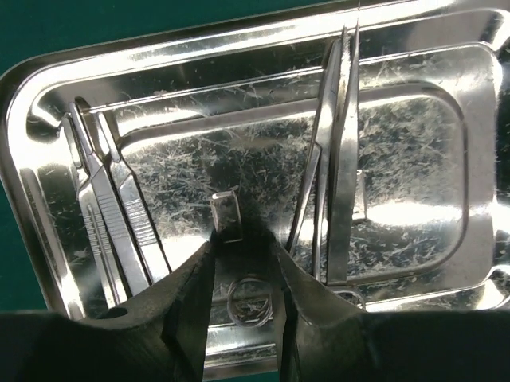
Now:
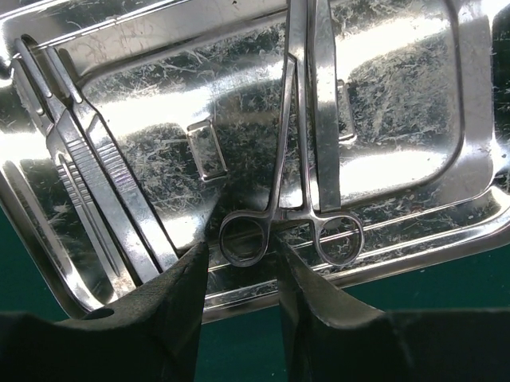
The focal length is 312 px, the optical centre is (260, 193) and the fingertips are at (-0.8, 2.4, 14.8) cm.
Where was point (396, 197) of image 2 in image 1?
[399, 278]
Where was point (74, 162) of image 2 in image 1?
[101, 214]
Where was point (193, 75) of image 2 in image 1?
[225, 149]
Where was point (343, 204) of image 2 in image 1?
[348, 280]
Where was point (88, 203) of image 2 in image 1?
[107, 252]
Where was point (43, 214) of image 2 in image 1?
[62, 257]
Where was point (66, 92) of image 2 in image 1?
[106, 151]
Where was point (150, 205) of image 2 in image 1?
[166, 261]
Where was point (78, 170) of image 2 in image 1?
[103, 221]
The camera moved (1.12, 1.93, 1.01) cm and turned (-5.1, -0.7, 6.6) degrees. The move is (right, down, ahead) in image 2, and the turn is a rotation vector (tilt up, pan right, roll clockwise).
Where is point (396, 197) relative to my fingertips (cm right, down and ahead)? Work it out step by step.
In image 1: (399, 278)
Lens distortion: small
Corrected for the turn = (399, 278) rotated by (5.1, 0.7, -6.6) degrees = (408, 233)
Disparity in y = 233 - 197 = 36 px
Pixels from centre = 233 - 193 = 40 px
Depth = (focal length * move down - pixels from centre * move ahead) / disparity = (312 * 1.93 - 40 * 1.01) / 36 = (602.16 - 40.4) / 36 = 561.76 / 36 = 15.6 cm
Right of the camera = (x - centre x) * depth / focal length = (396 - 260) * 15.6 / 312 = 6.8 cm
Down from the camera = (y - centre y) * depth / focal length = (197 - 193) * 15.6 / 312 = 0.2 cm
From the fingertips = (right, down, depth) - fingertips = (6.8, 0.2, 15.6) - (-0.8, 2.4, 14.8) = (7.6, -2.2, 0.8) cm
Would the fingertips close on that exact spot? no
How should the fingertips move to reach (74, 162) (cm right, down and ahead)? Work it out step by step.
In image 1: (101, 214)
Lens distortion: small
Corrected for the turn = (101, 214) rotated by (5.1, 0.7, -6.6) degrees = (108, 204)
Disparity in y = 204 - 162 = 42 px
Pixels from centre = 204 - 193 = 11 px
Depth = (focal length * move down - pixels from centre * move ahead) / disparity = (312 * 1.93 - 11 * 1.01) / 42 = (602.16 - 11.11) / 42 = 591.05 / 42 = 14.1 cm
Right of the camera = (x - centre x) * depth / focal length = (74 - 260) * 14.1 / 312 = -8.4 cm
Down from the camera = (y - centre y) * depth / focal length = (162 - 193) * 14.1 / 312 = -1.4 cm
From the fingertips = (right, down, depth) - fingertips = (-8.4, -1.4, 14.1) - (-0.8, 2.4, 14.8) = (-7.6, -3.8, -0.7) cm
Would the fingertips close on that exact spot? no
